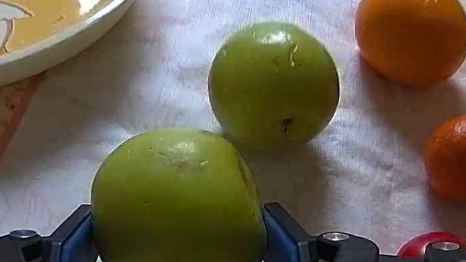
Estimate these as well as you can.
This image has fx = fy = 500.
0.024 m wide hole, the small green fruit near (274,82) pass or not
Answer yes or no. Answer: no
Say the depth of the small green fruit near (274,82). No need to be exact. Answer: Close to 0.19 m.
